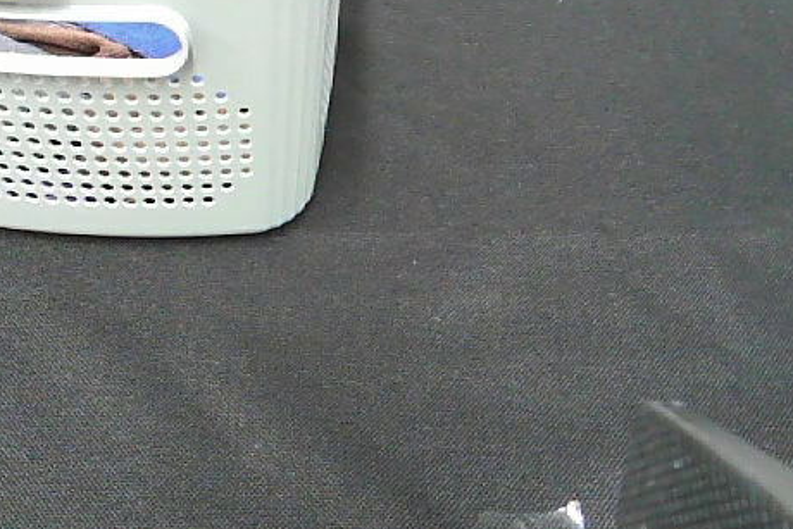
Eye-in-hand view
### Relative to the hand, does the basket near (126, 126) fall on the left or right?
[A] right [B] left
B

### How far away from the viewer does the basket near (126, 126) sit?
[A] 403 millimeters [B] 212 millimeters
A

